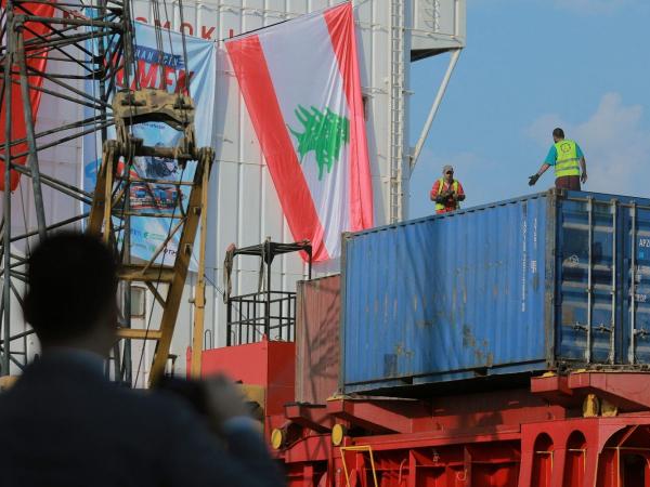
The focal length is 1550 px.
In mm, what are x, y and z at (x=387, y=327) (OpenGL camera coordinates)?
(915, -1233, -22781)

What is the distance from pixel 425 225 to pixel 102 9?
11.0 metres

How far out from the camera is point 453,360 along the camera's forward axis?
69.6 feet

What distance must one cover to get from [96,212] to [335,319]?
4262 millimetres

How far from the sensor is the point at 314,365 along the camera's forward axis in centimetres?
2631

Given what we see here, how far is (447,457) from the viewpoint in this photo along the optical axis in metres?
21.2

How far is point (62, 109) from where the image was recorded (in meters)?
38.6

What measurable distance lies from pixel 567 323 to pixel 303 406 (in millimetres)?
5581

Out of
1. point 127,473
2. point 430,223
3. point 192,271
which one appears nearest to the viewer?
point 127,473

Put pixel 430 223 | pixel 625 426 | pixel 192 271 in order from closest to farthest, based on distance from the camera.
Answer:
pixel 625 426 < pixel 430 223 < pixel 192 271

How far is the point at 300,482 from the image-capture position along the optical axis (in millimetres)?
23955

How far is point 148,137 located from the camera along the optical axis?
39597 mm

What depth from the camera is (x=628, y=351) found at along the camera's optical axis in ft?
65.9

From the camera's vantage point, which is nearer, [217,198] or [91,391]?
[91,391]

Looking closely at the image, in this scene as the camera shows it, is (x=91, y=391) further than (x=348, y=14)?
No

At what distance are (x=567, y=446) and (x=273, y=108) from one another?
23.5 meters

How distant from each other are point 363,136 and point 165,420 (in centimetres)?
3853

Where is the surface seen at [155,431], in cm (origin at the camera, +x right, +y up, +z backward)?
(-38, -42, -347)

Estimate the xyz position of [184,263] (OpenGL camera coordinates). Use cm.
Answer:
(-226, -32, -2504)

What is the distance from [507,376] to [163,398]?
1764 cm

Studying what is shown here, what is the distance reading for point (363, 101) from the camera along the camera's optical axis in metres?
42.7

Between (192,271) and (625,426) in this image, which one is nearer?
(625,426)

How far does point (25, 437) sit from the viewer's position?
11.7 ft
